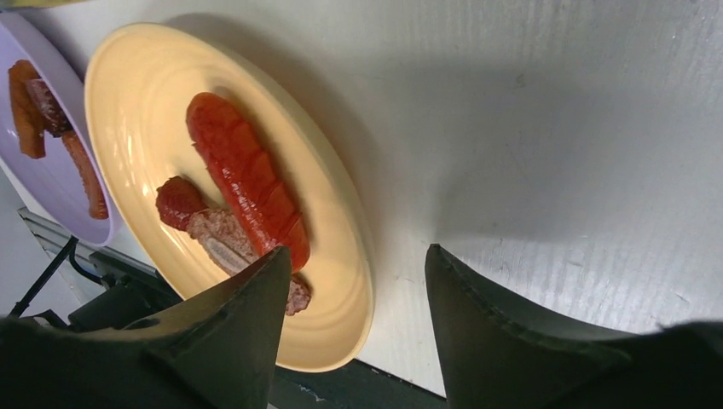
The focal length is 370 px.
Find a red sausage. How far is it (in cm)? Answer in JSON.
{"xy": [240, 162], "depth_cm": 16.0}
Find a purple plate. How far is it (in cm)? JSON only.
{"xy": [49, 176], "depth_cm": 34.6}
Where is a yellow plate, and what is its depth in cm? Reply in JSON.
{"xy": [154, 66], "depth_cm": 18.2}
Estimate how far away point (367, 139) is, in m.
0.150
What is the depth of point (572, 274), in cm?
13.2
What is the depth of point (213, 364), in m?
0.070
